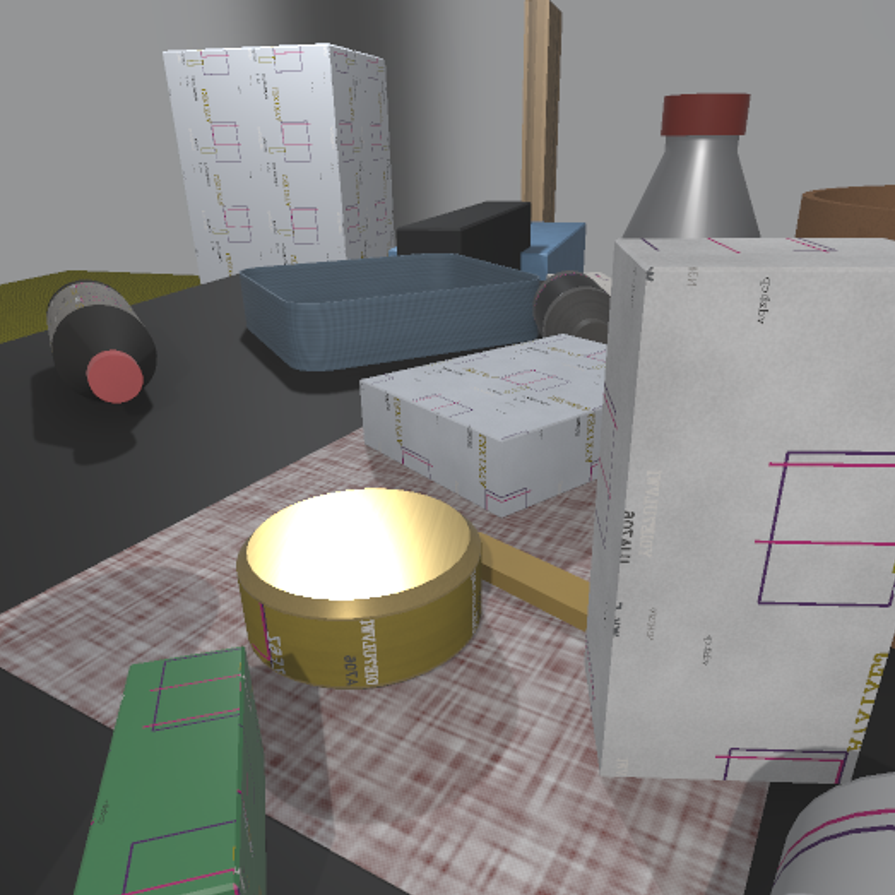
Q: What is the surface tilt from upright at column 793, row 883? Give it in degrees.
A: 24 degrees
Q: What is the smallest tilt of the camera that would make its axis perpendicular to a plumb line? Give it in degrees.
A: 23 degrees
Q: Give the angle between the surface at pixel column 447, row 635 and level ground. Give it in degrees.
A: 90 degrees
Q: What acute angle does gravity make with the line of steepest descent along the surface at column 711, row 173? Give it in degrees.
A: 23 degrees
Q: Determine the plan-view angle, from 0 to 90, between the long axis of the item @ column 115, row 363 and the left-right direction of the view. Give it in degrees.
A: 62 degrees
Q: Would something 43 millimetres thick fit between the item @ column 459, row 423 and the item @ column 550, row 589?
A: no
